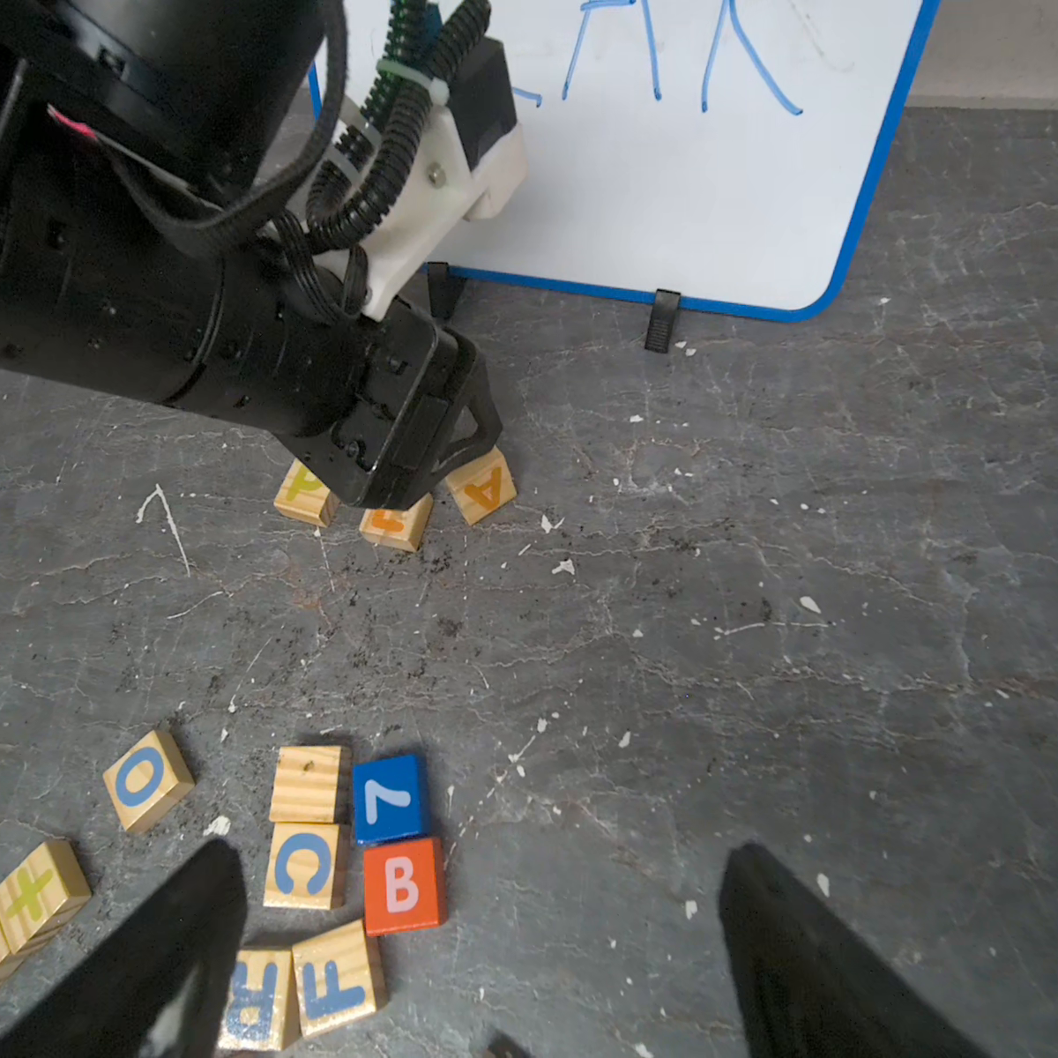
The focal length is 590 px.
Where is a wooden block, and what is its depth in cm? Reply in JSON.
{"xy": [341, 979], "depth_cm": 22.7}
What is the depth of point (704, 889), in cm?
23.1
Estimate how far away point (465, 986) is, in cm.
23.2
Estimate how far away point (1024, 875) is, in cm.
21.6
